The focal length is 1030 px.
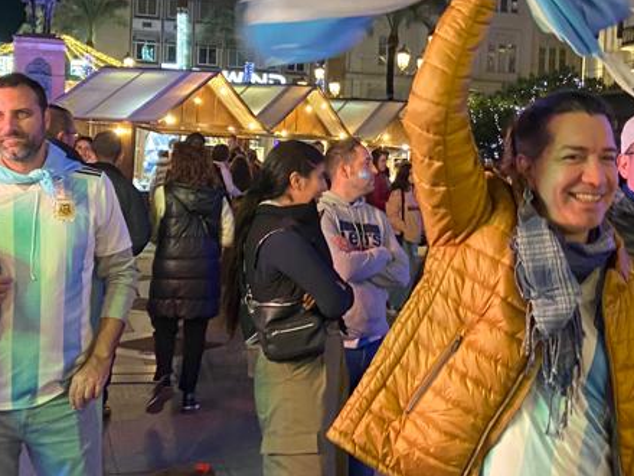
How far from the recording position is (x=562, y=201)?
220 cm

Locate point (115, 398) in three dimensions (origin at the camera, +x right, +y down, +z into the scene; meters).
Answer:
(-1.62, 1.30, 8.64)

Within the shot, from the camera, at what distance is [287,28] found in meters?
2.24

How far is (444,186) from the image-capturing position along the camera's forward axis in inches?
86.8

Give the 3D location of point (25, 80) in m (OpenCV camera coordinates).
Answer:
(-1.01, -0.55, 3.65)

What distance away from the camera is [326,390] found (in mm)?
3881

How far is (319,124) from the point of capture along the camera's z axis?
76.6 feet

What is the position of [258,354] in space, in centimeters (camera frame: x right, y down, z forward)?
(-23, 46, 417)

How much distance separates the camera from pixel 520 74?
6544cm

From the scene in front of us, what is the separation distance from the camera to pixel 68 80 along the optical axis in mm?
23539

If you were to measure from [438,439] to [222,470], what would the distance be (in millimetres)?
4648

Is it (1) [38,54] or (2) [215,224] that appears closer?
(2) [215,224]

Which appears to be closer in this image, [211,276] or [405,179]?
[211,276]

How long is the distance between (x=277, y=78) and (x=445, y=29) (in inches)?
1276

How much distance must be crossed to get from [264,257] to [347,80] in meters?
67.2

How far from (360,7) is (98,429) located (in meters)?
2.17

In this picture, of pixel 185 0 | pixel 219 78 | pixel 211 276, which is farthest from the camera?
pixel 185 0

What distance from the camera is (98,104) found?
65.2 feet

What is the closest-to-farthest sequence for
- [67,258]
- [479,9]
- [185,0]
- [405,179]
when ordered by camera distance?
[479,9] → [67,258] → [405,179] → [185,0]

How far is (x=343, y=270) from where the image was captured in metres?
4.79

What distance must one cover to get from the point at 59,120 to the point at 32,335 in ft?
12.6

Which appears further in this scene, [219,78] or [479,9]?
[219,78]

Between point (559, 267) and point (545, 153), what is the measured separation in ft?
0.90
